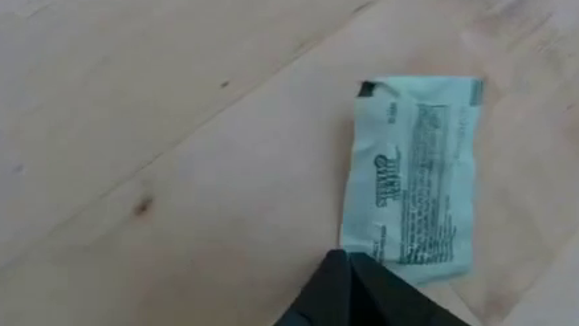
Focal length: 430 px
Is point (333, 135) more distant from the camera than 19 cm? No
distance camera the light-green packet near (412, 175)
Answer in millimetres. 91 mm
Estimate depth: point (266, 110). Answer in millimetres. 85 mm
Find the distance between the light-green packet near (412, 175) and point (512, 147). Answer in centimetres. 3.1 cm
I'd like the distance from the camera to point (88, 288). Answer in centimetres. 7.2 cm
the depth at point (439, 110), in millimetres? 95 mm
